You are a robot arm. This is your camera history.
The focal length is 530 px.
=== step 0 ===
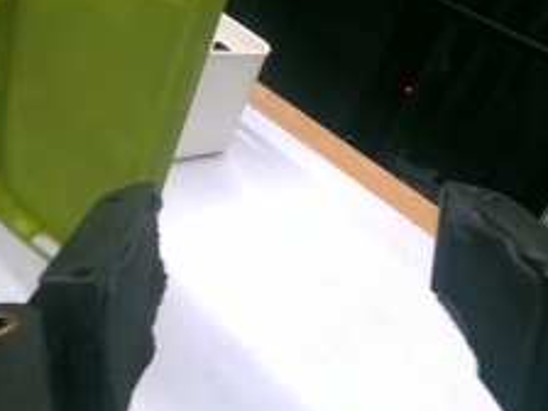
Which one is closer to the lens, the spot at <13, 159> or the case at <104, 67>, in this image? case at <104, 67>
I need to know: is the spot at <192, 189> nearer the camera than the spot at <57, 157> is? no
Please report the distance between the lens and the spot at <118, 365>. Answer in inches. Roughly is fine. 3
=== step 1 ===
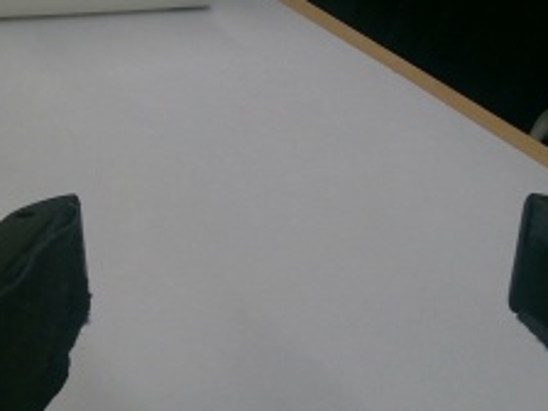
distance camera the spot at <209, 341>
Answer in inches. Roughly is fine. 8
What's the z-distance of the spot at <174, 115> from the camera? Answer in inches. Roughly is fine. 12
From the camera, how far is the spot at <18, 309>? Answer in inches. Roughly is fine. 3
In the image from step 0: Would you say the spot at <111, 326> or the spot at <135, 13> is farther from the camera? spot at <135, 13>
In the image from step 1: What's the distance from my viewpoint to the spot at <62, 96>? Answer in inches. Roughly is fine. 11
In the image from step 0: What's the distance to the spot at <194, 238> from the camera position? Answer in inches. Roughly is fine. 13
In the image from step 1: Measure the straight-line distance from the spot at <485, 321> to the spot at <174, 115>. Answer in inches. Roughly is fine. 8
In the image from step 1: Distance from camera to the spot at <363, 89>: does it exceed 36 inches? no
